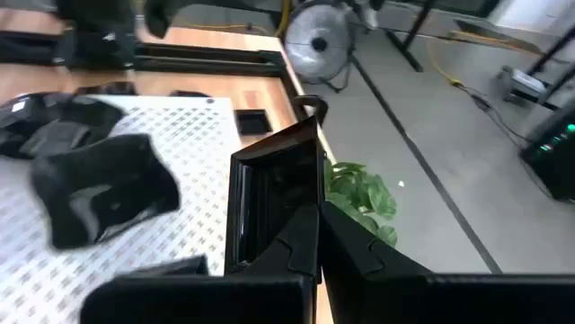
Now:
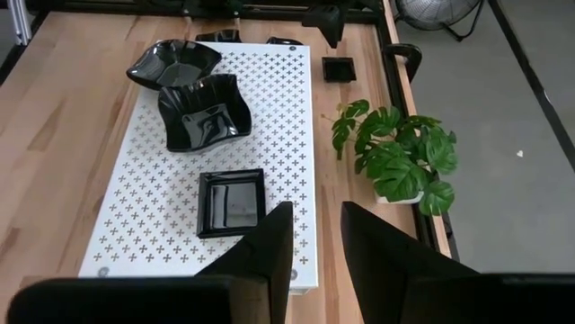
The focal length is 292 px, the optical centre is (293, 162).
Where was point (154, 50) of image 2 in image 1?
[16, 107]
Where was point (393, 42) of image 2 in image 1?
[300, 94]
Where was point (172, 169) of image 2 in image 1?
[56, 277]
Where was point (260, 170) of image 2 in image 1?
[202, 256]
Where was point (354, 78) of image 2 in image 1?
[270, 130]
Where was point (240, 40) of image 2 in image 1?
[137, 93]
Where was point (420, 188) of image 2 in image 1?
hidden
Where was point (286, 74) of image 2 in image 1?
[207, 130]
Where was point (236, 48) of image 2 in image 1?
[139, 102]
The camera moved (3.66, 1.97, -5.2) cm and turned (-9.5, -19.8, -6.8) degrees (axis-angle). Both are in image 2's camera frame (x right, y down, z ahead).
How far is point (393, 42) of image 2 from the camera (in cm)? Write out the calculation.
Match in image 1: (300, 94)
Lens distortion: small
Without the rotation = (300, 94) rotated by (9.5, 19.8, 6.8) degrees = (422, 40)
Shift in x = 422 − 393 = 29 px
Pixels from centre = 422 − 293 = 129 px
Depth = (focal length × move right − pixels from centre × move ahead) ÷ shift = (292 × 3.66 − 129 × (-5.2)) ÷ 29 = (1068.72 − (-670.8)) ÷ 29 = 1739.52 ÷ 29 = 60.0 cm
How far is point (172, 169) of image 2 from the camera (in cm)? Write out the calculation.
Match in image 1: (56, 277)
Lens distortion: small
Without the rotation = (56, 277) rotated by (9.5, 19.8, 6.8) degrees = (190, 192)
Shift in y = 192 − 169 = 23 px
Pixels from centre = 192 − 162 = 30 px
Depth = (focal length × move down − pixels from centre × move ahead) ÷ shift = (292 × 1.97 − 30 × (-5.2)) ÷ 23 = (575.24 − (-156)) ÷ 23 = 731.24 ÷ 23 = 31.8 cm
